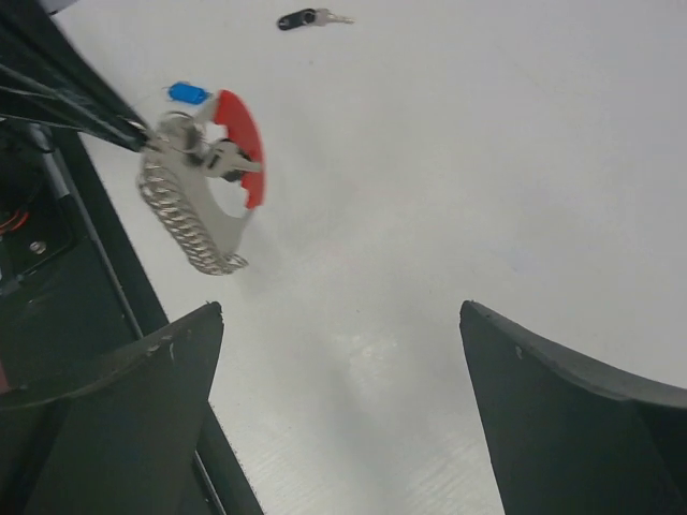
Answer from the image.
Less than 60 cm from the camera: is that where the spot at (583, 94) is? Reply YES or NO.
YES.

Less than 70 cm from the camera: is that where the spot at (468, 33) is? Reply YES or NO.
YES.

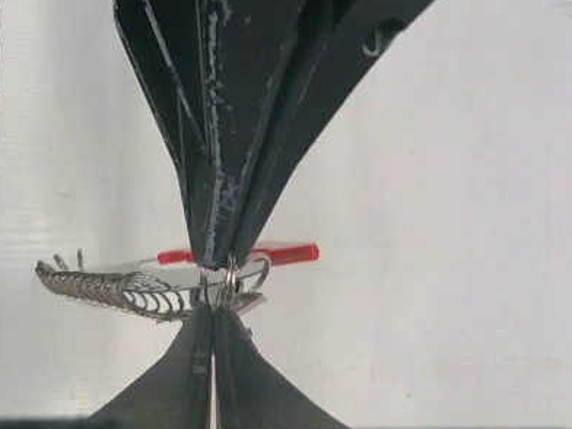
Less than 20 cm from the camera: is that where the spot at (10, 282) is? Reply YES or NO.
NO.

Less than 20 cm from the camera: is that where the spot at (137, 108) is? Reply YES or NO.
NO.

